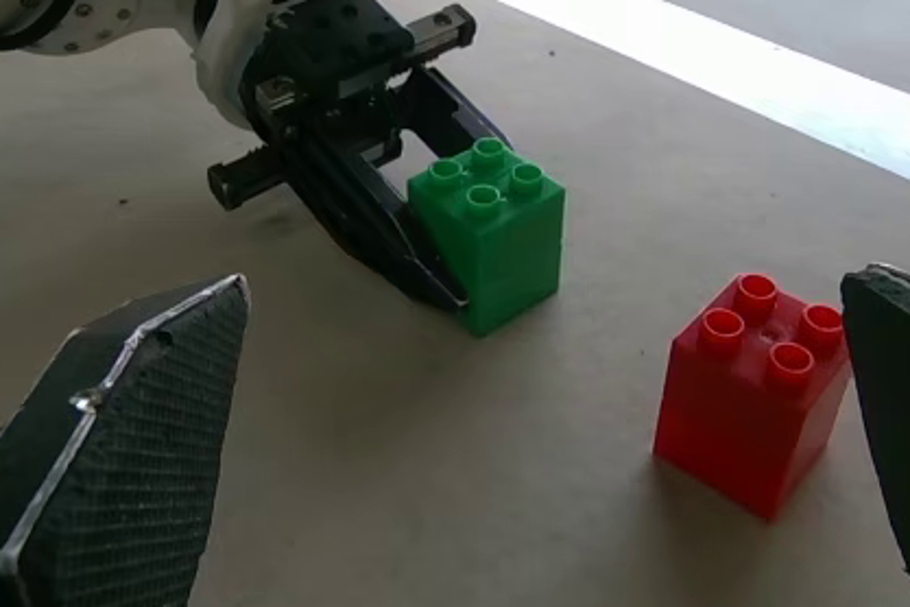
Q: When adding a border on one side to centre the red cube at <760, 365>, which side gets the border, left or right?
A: right
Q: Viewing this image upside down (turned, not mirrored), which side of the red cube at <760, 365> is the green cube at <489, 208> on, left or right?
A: right
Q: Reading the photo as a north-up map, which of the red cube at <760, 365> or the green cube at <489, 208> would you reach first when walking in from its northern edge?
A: the green cube
